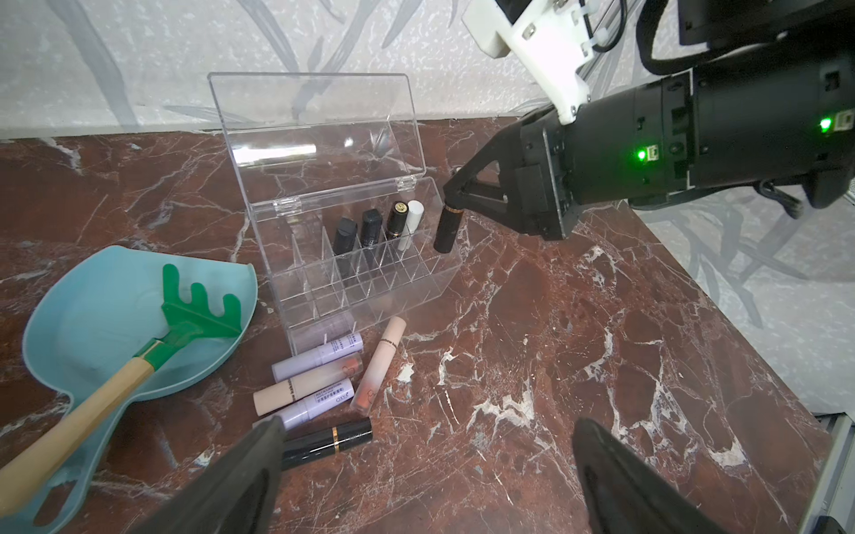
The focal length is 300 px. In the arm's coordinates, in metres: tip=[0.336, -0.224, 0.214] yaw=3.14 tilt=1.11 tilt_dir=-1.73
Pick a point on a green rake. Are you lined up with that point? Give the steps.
Green rake: pixel (199, 309)
Where the gripper would land if lowered straight down: (355, 471)
Offset right in the picture ≈ -0.153 m
Offset up in the picture ≈ 0.111 m
Picture right, in the arm's axes = (cos(yaw), sin(yaw)) = (cos(3.14), sin(3.14)) = (-1.000, 0.002)
Picture up, in the arm's axes = (-sin(yaw), cos(yaw)) = (-0.002, -1.000)
Move = offset right × picture right + offset up × picture up = -0.153 × (-1.000, 0.002) + 0.111 × (-0.002, -1.000) = (0.153, -0.111) m
Goal = tip + move = (0.336, -0.224) + (0.153, -0.111) = (0.489, -0.335) m
Length of the move = √(0.153² + (-0.111)²) = 0.189 m
Lined up (within 0.02 m)? 0.189 ≥ 0.02, so no
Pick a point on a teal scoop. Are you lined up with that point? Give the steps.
Teal scoop: pixel (115, 314)
Where the gripper would land if lowered straight down: (355, 471)
Offset right in the picture ≈ -0.219 m
Offset up in the picture ≈ 0.105 m
Picture right, in the arm's axes = (cos(yaw), sin(yaw)) = (cos(3.14), sin(3.14)) = (-1.000, 0.002)
Picture up, in the arm's axes = (-sin(yaw), cos(yaw)) = (-0.002, -1.000)
Move = offset right × picture right + offset up × picture up = -0.219 × (-1.000, 0.002) + 0.105 × (-0.002, -1.000) = (0.219, -0.105) m
Goal = tip + move = (0.336, -0.224) + (0.219, -0.105) = (0.555, -0.329) m
Length of the move = √(0.219² + (-0.105)²) = 0.243 m
Lined up (within 0.02 m)? 0.243 ≥ 0.02, so no
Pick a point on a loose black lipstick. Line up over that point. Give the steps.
Loose black lipstick: pixel (328, 447)
Where the gripper would land if lowered straight down: (355, 471)
Offset right in the picture ≈ -0.025 m
Offset up in the picture ≈ 0.015 m
Picture right, in the arm's axes = (cos(yaw), sin(yaw)) = (cos(3.14), sin(3.14)) = (-1.000, 0.002)
Picture up, in the arm's axes = (-sin(yaw), cos(yaw)) = (-0.002, -1.000)
Move = offset right × picture right + offset up × picture up = -0.025 × (-1.000, 0.002) + 0.015 × (-0.002, -1.000) = (0.025, -0.015) m
Goal = tip + move = (0.336, -0.224) + (0.025, -0.015) = (0.361, -0.239) m
Length of the move = √(0.025² + (-0.015)²) = 0.029 m
Lined up already (within 0.02 m)? 0.029 ≥ 0.02, so no
